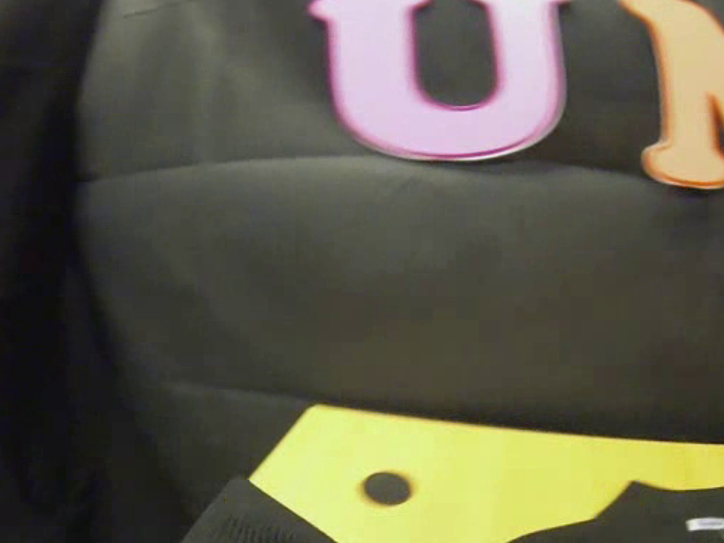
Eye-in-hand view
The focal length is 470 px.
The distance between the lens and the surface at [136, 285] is 25 in.
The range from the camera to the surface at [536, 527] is 12 in.
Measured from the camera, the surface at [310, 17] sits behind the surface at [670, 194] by 4 in.
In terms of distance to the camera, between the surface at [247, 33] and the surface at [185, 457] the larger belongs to the surface at [185, 457].
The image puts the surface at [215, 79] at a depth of 22 in.
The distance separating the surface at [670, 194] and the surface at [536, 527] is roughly 16 in.
